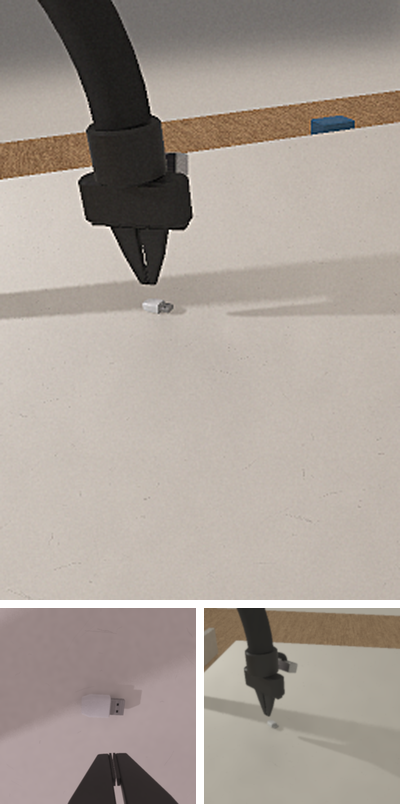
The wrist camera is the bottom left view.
Pick the farther one: the spot at pixel (173, 774) or the spot at pixel (94, 619). Answer in a sentence. -> For the spot at pixel (173, 774) versus the spot at pixel (94, 619), the deeper object is the spot at pixel (173, 774).
Kindly provide the distance between the spot at pixel (170, 655) and the spot at pixel (58, 774). Answer in a sentence. -> In the real scene, the spot at pixel (170, 655) and the spot at pixel (58, 774) are separated by 13.7 cm, point to point.
Estimate depth: the spot at pixel (58, 774). Answer in a sentence. -> The estimated depth of the spot at pixel (58, 774) from the camera is 16.4 cm.
What's the distance from my viewpoint to the spot at pixel (11, 638)? Answer in a sentence. -> Relative to the camera, the spot at pixel (11, 638) sits at a depth of 12.5 cm.
Is the spot at pixel (28, 650) more distant from the camera than 6 cm? Answer yes or no. -> Yes
Where along the depth axis is the spot at pixel (170, 655), counting from the camera? Answer in a sentence. -> The spot at pixel (170, 655) sits 13.4 cm from the camera.
